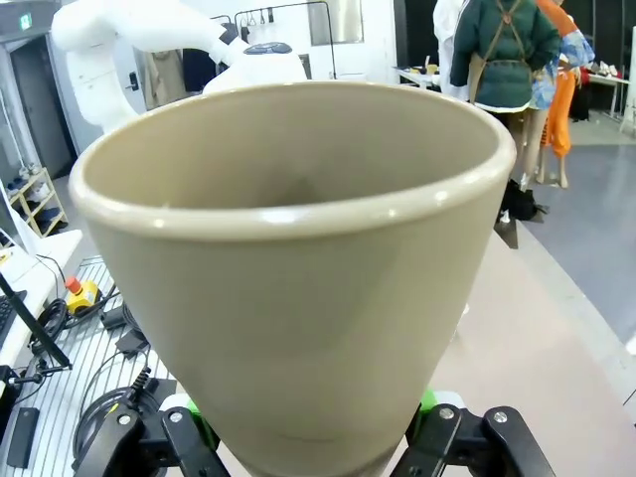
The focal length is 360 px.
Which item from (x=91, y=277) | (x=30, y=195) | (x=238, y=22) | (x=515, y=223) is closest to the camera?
(x=91, y=277)

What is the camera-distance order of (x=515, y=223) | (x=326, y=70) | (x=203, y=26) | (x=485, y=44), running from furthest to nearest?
(x=326, y=70) → (x=515, y=223) → (x=485, y=44) → (x=203, y=26)

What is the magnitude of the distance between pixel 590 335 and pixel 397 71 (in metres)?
2.787

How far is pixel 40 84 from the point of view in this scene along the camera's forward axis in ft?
10.804

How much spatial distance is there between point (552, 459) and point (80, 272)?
3.984 ft

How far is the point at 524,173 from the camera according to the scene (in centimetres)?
206.2

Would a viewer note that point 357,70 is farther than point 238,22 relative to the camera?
Yes

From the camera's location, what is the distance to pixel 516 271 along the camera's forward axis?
1.870ft

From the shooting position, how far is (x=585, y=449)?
0.304m

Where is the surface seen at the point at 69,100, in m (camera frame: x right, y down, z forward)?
(-2.746, -1.658, 2.990)

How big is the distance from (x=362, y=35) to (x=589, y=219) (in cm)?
295.9

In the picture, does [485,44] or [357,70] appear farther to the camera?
[357,70]

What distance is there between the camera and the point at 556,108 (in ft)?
6.914

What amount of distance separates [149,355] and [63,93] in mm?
3843

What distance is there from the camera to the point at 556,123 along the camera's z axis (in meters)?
2.175

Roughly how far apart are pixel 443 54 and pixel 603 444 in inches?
84.20

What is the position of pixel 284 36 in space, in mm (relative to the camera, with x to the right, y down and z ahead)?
(-381, -2289, 3317)

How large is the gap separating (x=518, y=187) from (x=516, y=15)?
3.709 ft

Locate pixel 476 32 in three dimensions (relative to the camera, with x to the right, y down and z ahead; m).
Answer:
(0.759, -1.074, 1.406)

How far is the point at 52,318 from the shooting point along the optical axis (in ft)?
2.424

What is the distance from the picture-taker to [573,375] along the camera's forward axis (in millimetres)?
392

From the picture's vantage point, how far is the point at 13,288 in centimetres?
81.5
